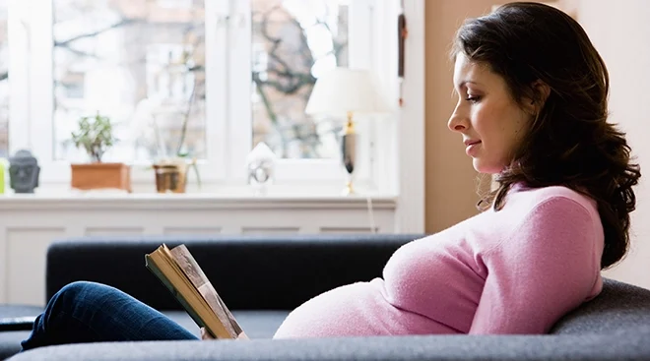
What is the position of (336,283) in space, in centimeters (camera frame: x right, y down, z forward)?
(3, 30, 265)

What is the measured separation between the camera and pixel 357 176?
3.81m

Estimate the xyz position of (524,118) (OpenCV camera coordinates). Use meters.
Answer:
(0.31, -0.10, 1.44)

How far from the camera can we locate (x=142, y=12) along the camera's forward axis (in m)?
3.85

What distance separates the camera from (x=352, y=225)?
352 cm

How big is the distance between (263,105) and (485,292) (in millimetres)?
2624

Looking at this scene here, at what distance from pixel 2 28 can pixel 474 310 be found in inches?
119

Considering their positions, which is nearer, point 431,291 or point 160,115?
point 431,291

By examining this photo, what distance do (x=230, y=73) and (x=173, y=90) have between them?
25 centimetres

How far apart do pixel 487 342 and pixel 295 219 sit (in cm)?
248

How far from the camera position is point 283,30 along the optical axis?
151 inches

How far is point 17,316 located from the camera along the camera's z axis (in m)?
2.59

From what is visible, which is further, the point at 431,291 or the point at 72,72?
the point at 72,72

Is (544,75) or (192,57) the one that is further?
(192,57)

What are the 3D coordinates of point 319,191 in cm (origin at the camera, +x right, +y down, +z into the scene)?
(-2, 4, 381)

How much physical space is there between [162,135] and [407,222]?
1108 millimetres

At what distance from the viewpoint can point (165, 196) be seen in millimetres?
3496

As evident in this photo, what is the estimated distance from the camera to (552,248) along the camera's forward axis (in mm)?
1265

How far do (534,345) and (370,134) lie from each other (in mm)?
2795

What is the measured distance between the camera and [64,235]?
138 inches

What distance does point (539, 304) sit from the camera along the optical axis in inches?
50.0
